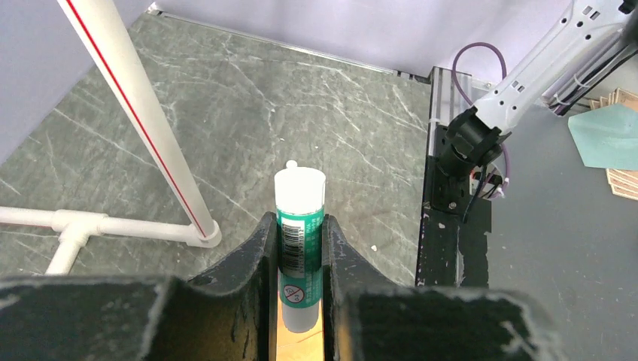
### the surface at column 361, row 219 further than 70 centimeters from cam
nope

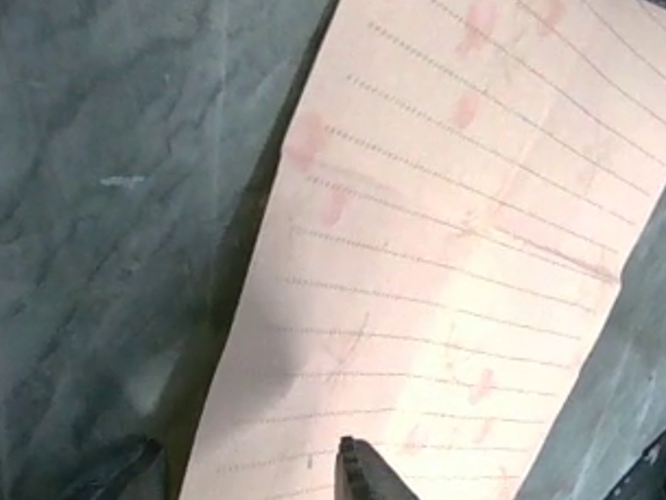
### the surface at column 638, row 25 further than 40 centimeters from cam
nope

